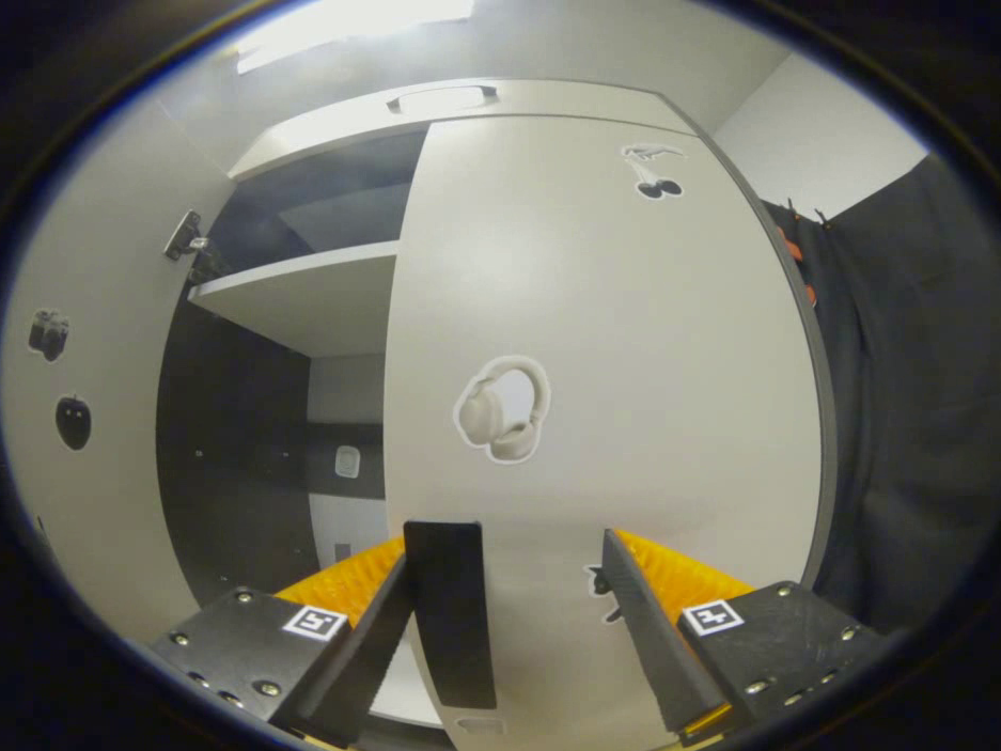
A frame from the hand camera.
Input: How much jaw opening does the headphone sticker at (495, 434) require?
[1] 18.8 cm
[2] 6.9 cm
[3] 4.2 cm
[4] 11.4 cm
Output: 3
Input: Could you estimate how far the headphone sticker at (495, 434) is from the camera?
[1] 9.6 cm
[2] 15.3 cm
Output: 2
